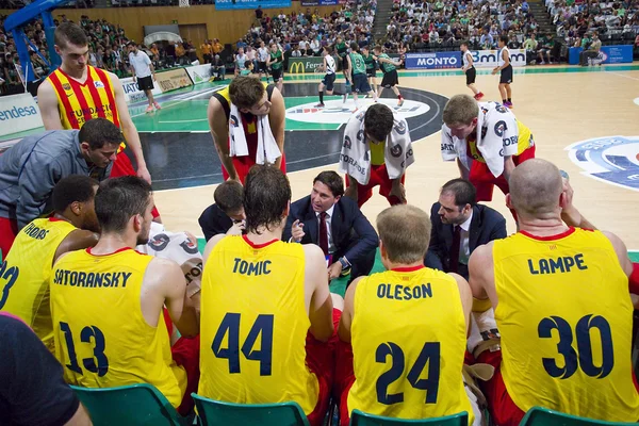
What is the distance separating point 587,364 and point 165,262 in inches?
67.2

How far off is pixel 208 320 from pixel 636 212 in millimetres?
5125

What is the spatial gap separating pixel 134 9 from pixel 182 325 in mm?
26929

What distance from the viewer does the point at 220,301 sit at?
1.96 metres

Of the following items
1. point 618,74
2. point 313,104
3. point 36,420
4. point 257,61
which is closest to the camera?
point 36,420

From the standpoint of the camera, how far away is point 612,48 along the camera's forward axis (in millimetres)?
20141

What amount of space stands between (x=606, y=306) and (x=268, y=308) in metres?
1.28

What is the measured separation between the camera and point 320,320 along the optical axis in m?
2.26

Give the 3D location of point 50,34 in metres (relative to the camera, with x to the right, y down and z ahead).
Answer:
(-6.41, -4.25, 11.70)

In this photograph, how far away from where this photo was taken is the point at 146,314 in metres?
1.98

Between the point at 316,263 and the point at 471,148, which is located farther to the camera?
the point at 471,148

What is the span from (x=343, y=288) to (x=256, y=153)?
4.57 ft

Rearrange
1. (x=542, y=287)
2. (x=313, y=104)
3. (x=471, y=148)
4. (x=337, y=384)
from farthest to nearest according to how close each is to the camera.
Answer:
(x=313, y=104)
(x=471, y=148)
(x=337, y=384)
(x=542, y=287)

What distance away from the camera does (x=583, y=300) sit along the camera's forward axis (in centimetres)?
185

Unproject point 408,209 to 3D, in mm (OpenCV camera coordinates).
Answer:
(380, -16, 2096)

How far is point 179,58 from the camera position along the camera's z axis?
24.1m

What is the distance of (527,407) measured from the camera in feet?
6.30

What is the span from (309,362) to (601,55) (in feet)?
72.2

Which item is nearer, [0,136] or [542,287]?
[542,287]

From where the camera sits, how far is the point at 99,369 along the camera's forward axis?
201cm

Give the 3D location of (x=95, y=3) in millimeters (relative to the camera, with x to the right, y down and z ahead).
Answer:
(-11079, -10342, 24234)

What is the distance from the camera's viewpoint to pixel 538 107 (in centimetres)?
1141

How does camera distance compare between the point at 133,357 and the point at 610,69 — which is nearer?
the point at 133,357
